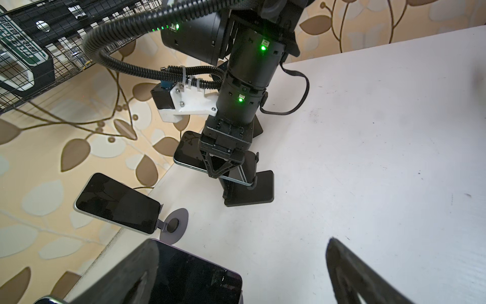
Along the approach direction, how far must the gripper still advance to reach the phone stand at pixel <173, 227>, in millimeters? 229
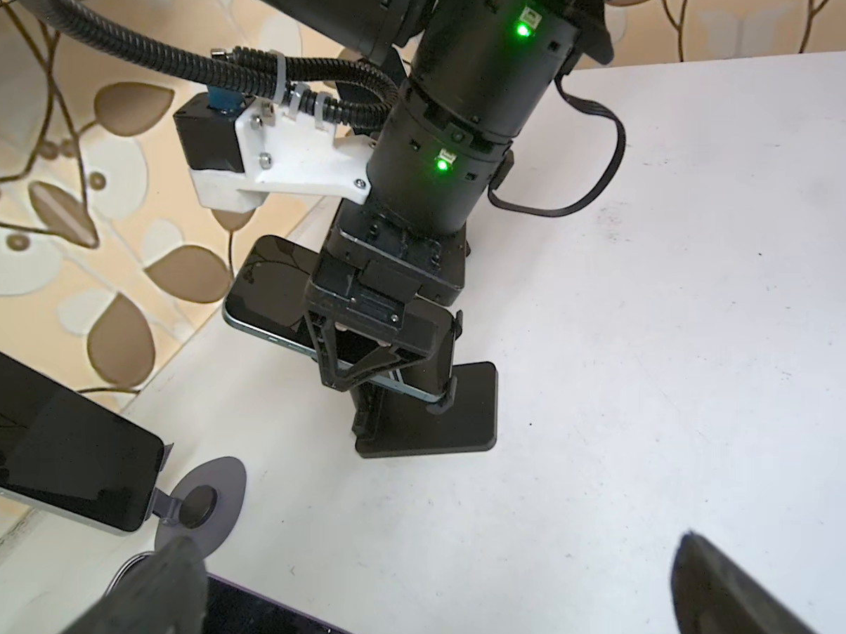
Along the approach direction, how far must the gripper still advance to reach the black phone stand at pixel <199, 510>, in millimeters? 213
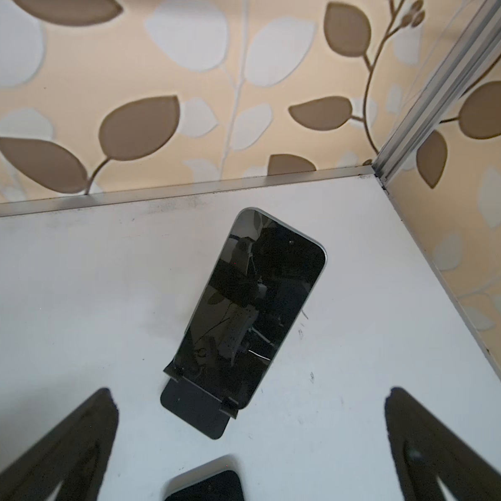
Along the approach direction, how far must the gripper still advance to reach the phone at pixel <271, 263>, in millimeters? 113
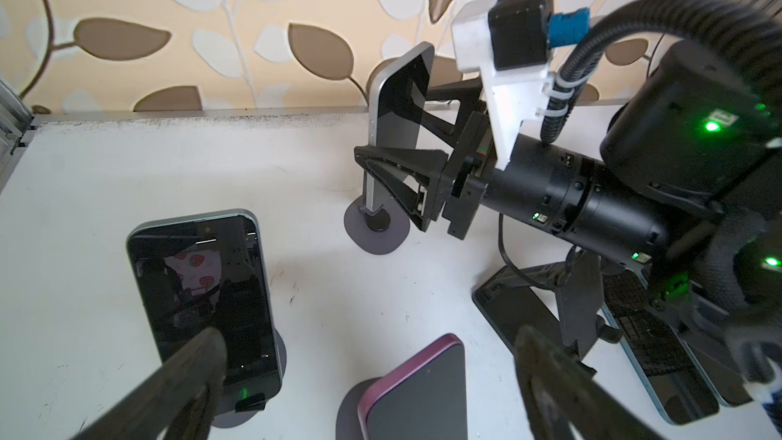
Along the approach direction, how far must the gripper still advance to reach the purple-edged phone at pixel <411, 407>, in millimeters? 32
